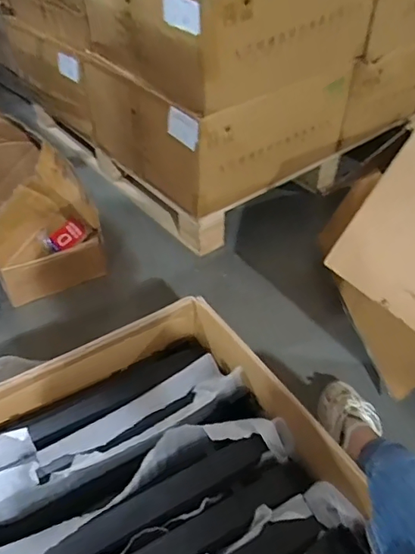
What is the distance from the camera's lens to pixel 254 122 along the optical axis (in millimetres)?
1219

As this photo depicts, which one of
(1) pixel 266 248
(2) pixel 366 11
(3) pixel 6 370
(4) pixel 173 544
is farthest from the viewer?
(1) pixel 266 248

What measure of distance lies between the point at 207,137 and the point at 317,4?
0.400 m

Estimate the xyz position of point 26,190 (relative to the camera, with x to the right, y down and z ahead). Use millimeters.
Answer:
(-395, -189, 1077)

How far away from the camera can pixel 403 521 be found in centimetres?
49.8

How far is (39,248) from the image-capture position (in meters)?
1.181

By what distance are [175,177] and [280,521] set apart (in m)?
0.889

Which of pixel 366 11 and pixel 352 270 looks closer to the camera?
pixel 352 270

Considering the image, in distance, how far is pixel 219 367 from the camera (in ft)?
2.976

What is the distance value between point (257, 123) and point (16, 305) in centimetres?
75.8

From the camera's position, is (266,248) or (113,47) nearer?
(113,47)

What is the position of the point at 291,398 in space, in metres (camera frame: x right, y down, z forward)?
(0.126, 0.181, 0.734)

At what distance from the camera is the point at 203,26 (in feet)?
3.307

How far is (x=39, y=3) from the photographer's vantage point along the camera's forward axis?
4.974ft

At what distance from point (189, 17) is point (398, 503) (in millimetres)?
952

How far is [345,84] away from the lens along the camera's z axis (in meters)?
1.409

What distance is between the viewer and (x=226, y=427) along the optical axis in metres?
0.765

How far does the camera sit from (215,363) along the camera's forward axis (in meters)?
0.889

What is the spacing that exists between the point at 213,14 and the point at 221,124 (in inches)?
9.16

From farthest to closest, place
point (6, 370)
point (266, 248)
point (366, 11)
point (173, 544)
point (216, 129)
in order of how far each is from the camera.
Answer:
point (266, 248)
point (366, 11)
point (216, 129)
point (6, 370)
point (173, 544)

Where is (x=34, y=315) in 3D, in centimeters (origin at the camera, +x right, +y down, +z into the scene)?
(-45.3, 10.1, 128.1)

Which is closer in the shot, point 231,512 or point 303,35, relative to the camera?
point 231,512

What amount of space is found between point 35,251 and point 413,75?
126.9cm
